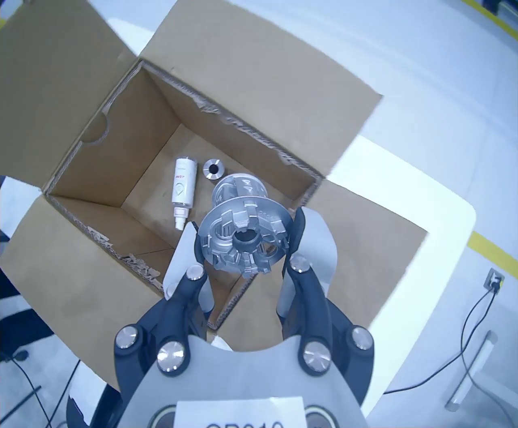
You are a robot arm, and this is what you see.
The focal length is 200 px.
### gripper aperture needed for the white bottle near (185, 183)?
40 millimeters

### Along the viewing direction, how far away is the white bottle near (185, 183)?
370 millimeters

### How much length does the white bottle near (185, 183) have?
138 millimeters

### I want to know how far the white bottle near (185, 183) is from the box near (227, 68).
201 millimeters

